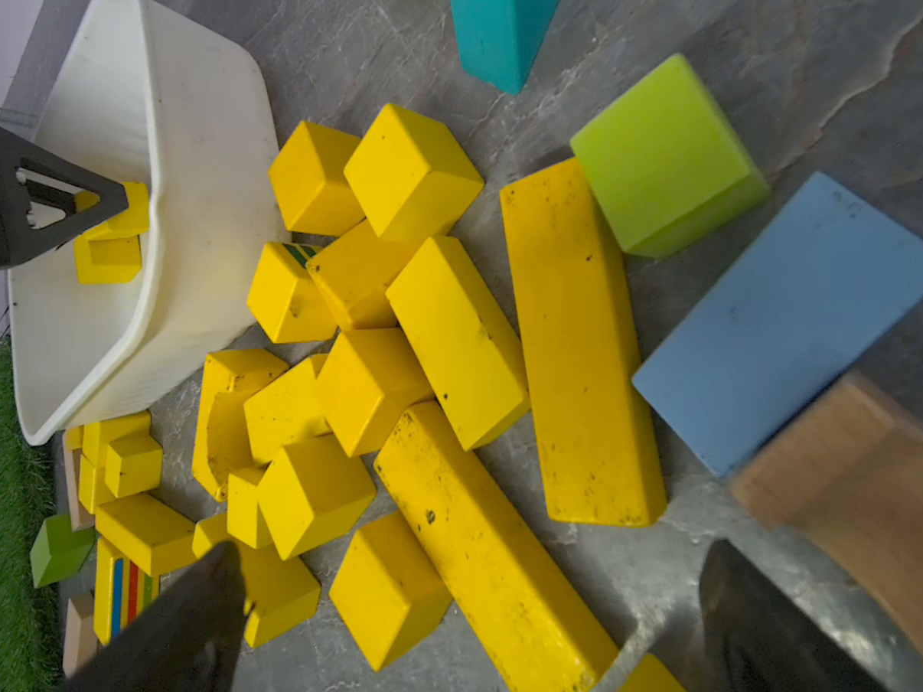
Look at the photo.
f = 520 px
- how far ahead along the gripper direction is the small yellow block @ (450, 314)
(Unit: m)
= 0.084
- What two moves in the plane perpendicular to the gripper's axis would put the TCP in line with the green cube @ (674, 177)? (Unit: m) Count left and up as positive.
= (-0.044, +0.057)
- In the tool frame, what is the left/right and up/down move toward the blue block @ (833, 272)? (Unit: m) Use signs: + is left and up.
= (-0.073, +0.043)
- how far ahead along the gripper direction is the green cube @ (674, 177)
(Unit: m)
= 0.046
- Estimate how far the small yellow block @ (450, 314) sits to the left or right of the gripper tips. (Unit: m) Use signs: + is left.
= +0.006
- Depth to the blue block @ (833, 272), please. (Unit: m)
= 0.104
